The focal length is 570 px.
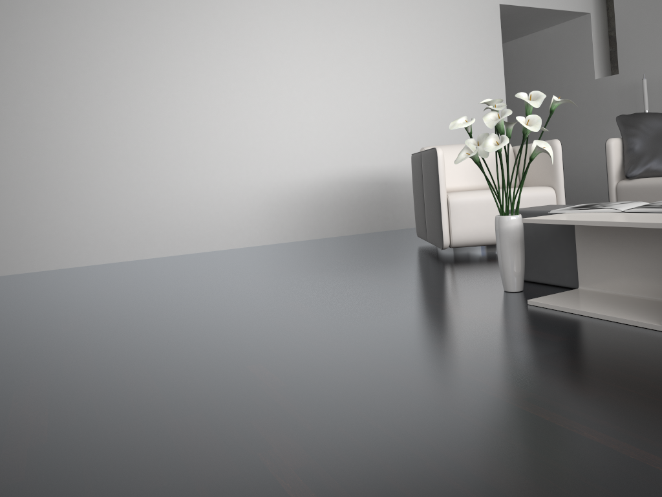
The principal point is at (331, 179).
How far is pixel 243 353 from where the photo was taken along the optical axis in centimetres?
171

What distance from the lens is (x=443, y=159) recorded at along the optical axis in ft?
11.0

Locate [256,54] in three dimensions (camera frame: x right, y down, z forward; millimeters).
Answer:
(-630, -1067, 4848)

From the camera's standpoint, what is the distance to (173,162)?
451 centimetres

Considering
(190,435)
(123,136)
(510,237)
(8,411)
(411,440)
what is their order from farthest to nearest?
(123,136) → (510,237) → (8,411) → (190,435) → (411,440)

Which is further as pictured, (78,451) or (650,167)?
(650,167)

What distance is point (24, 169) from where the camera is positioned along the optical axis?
4.05 metres

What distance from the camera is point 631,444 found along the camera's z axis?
39.6 inches

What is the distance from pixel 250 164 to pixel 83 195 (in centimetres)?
132

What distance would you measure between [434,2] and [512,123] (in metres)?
3.73

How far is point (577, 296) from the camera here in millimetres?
2082

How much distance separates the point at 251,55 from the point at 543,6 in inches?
139

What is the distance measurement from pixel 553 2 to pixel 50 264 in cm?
571

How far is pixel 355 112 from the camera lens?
17.2ft

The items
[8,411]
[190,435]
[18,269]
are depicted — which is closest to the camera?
[190,435]

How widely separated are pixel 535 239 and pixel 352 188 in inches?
113

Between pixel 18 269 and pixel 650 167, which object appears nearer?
pixel 650 167

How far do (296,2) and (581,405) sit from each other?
4426 mm

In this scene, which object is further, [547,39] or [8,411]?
[547,39]

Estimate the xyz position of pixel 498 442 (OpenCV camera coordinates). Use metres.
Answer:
(0.31, 0.48, 1.04)

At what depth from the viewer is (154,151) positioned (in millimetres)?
4449

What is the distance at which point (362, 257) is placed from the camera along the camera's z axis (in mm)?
3629

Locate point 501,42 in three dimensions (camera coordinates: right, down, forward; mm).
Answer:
(1813, -1465, 6059)
